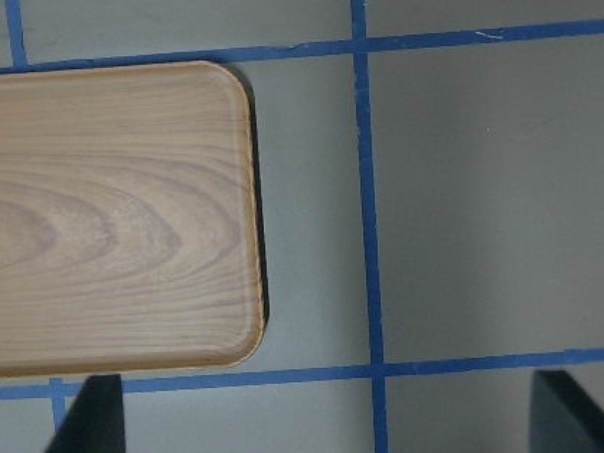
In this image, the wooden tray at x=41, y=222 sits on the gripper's left.
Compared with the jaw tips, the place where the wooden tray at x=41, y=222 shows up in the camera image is higher.
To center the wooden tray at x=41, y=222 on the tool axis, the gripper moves 0.184 metres to the left and 0.034 metres down.
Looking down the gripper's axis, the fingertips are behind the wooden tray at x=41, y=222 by 0.329 metres.
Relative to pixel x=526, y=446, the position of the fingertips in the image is higher.
